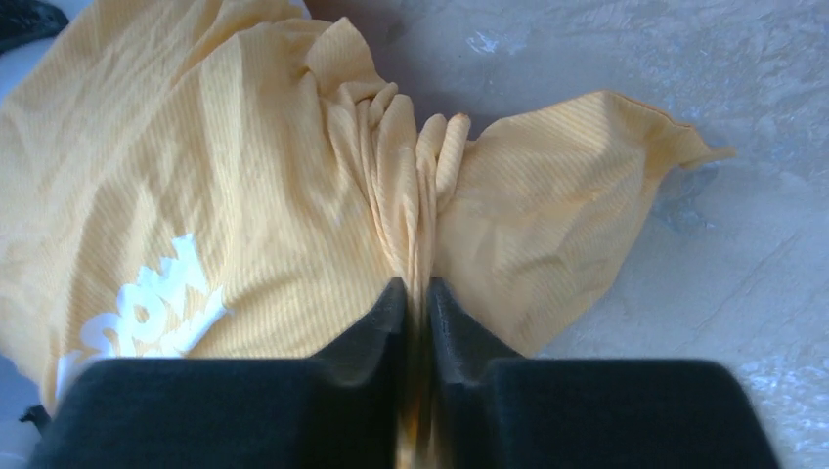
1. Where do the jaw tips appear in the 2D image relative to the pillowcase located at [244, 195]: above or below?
Below
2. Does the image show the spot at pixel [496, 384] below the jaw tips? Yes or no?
Yes
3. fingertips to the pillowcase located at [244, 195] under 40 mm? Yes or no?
No
